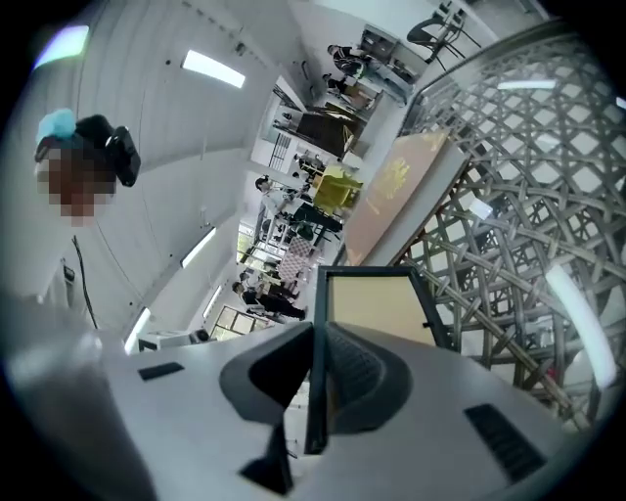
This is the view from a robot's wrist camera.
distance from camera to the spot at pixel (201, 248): 2481 mm
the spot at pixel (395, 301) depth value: 123 mm
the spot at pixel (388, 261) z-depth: 197 mm
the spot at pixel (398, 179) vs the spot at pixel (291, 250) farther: the spot at pixel (291, 250)
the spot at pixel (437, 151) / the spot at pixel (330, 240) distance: 2961 mm
